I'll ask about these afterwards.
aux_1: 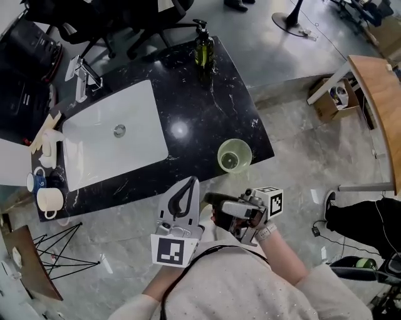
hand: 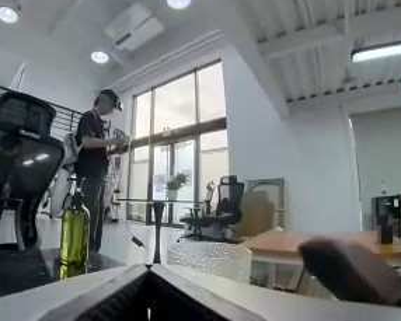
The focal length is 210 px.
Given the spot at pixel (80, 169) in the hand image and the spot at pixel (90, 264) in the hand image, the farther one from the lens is the spot at pixel (80, 169) in the hand image.
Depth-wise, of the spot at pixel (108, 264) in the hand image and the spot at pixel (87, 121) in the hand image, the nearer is the spot at pixel (108, 264) in the hand image.
